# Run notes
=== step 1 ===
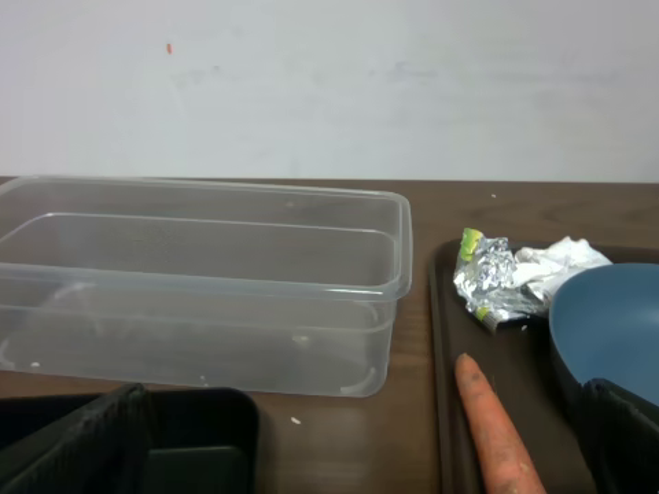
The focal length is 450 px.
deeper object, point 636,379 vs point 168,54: Point 168,54.
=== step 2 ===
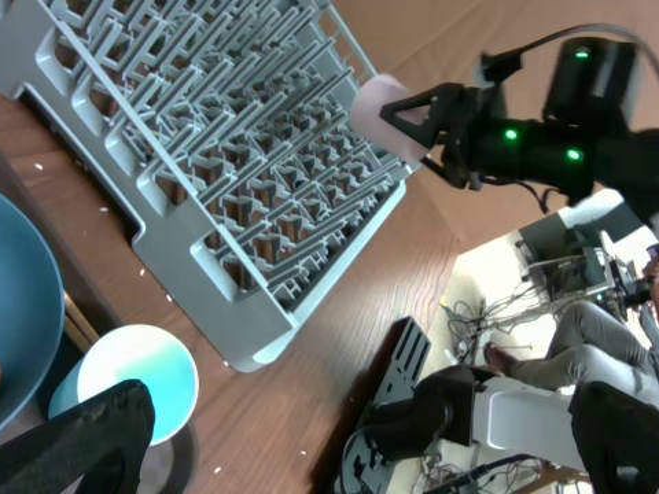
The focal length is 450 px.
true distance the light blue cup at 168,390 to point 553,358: 181 centimetres.
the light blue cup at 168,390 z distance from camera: 33 centimetres.
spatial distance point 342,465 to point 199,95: 44 centimetres.
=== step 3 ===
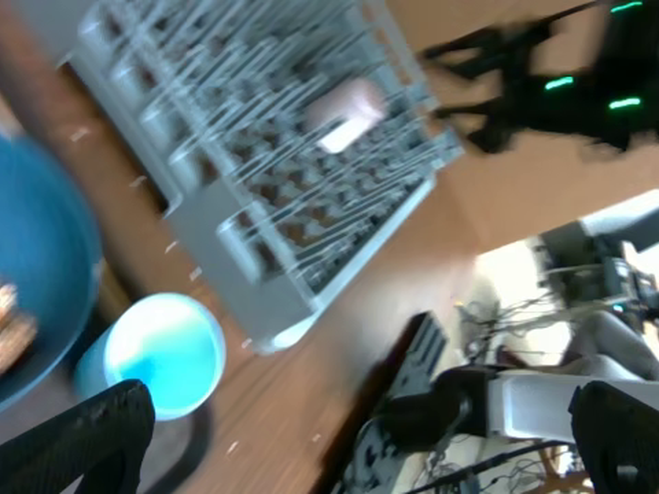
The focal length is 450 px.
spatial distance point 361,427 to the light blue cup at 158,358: 26 centimetres.
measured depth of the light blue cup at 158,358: 35 centimetres.
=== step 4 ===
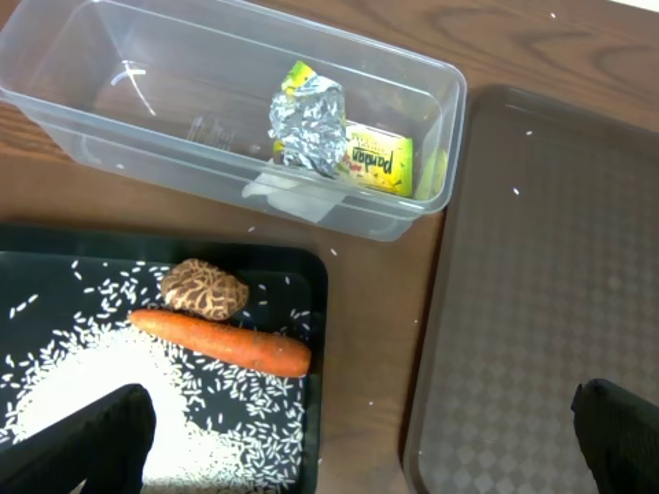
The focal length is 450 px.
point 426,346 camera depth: 36 centimetres.
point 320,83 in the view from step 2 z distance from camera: 71 centimetres.
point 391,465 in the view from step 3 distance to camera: 49 centimetres.
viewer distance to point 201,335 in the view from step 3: 33 centimetres.
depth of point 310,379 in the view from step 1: 30 centimetres.
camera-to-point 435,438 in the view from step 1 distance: 27 centimetres.
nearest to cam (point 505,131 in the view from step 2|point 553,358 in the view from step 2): Point 505,131 in the view from step 2.
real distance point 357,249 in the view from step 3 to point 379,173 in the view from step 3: 16 centimetres.
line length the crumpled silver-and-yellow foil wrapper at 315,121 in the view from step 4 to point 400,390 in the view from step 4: 23 centimetres.
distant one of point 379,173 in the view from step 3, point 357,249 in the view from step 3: Point 379,173 in the view from step 3.
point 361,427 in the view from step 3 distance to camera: 51 centimetres.
